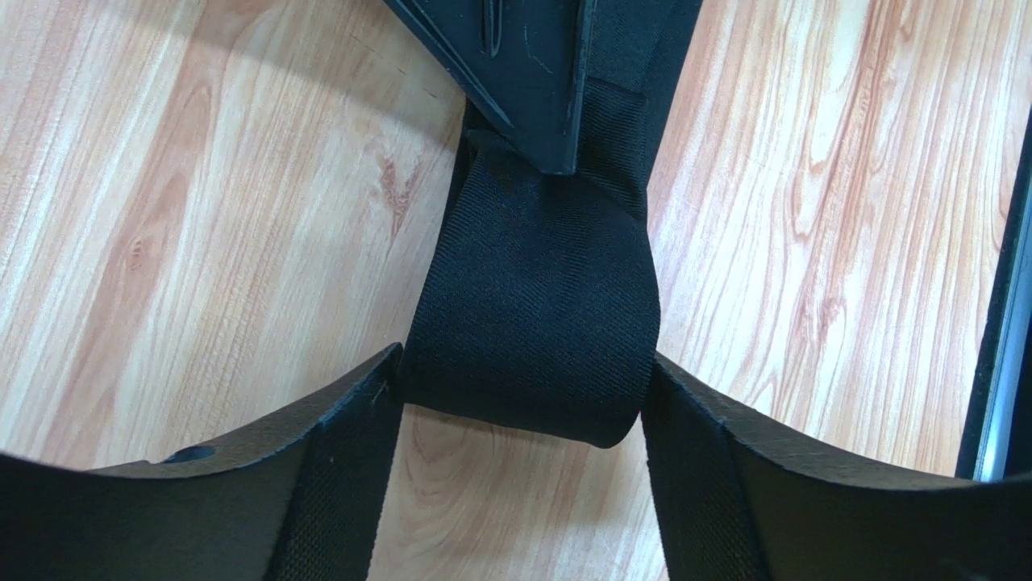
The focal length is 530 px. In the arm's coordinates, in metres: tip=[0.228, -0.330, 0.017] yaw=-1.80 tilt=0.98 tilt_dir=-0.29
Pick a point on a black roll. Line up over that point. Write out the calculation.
Black roll: pixel (532, 291)
Going straight down, the gripper lands at: (520, 362)
Offset right in the picture ≈ 0.000 m
Offset up in the picture ≈ 0.017 m
Picture right, in the arm's axes = (cos(yaw), sin(yaw)) = (cos(-1.80), sin(-1.80)) = (-0.227, -0.974)
Picture up, in the arm's axes = (-sin(yaw), cos(yaw)) = (0.974, -0.227)
Move = offset right × picture right + offset up × picture up = 0.000 × (-0.227, -0.974) + 0.017 × (0.974, -0.227) = (0.017, -0.004) m
Target = tip + move = (0.228, -0.330) + (0.017, -0.004) = (0.245, -0.334) m
Length of the move = √(0.017² + (-0.004)²) = 0.017 m
Lined up before the move (within 0.02 m)? 0.017 < 0.02, so yes
